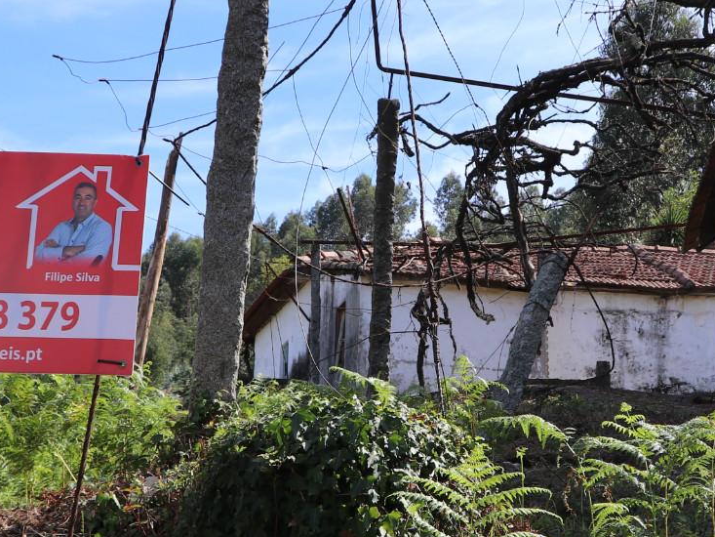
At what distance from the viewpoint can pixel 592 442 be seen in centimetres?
618

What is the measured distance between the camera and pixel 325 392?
20.7 ft

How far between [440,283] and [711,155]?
1050cm

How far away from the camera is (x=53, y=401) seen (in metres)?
7.81

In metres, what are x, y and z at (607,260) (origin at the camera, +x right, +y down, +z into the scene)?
(5.29, -0.17, 25.99)

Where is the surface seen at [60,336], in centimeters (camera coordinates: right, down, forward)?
(-134, 31, 570)

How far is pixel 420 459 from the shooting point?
6.01 m

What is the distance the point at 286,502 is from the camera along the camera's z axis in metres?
5.84

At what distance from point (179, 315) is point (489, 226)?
145ft

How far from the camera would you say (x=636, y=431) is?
643cm

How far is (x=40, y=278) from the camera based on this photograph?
5769 mm

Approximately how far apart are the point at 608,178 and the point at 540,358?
1272 centimetres

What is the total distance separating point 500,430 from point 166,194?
6112 mm

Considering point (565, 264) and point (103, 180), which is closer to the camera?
point (103, 180)

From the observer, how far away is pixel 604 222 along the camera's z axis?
15206 millimetres

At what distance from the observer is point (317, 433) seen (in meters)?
5.84

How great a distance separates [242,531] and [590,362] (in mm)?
20413

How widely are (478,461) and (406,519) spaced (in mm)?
548

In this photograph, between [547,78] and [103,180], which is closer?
[103,180]

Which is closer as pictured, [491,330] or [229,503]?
[229,503]

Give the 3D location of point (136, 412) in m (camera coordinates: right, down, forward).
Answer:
(-1.22, 0.80, 6.92)

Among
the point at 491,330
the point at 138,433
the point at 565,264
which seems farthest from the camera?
the point at 491,330

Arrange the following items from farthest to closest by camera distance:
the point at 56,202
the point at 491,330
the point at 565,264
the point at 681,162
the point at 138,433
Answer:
the point at 491,330, the point at 681,162, the point at 565,264, the point at 138,433, the point at 56,202
